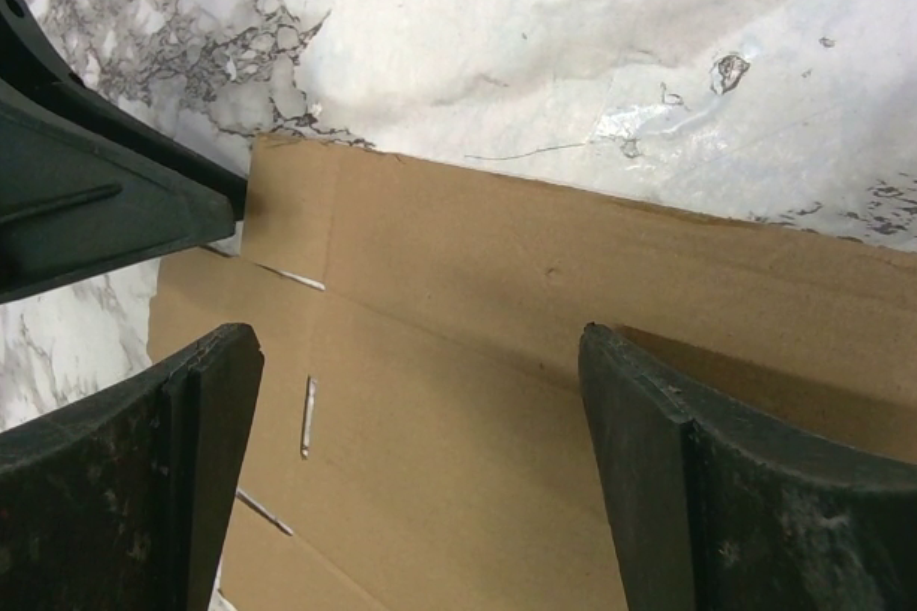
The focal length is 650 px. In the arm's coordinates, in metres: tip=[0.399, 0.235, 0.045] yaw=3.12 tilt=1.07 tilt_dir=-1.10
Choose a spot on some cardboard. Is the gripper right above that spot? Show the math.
Cardboard: pixel (886, 345)
Going straight down, the gripper lands at: (494, 328)
Offset right in the image ≈ 0.086 m
Offset up in the image ≈ 0.002 m
Image right, in the arm's axes = (cos(yaw), sin(yaw)) = (cos(3.12), sin(3.12)) = (-1.000, 0.022)
Image up, in the arm's axes = (-sin(yaw), cos(yaw)) = (-0.022, -1.000)
Move = offset right × image right + offset up × image up = 0.086 × (-1.000, 0.022) + 0.002 × (-0.022, -1.000) = (-0.086, 0.000) m
Target = tip + move = (0.399, 0.235) + (-0.086, 0.000) = (0.313, 0.235) m
Length of the move = √((-0.086)² + 0.000²) = 0.086 m
Lined up (within 0.02 m)? 0.086 ≥ 0.02, so no
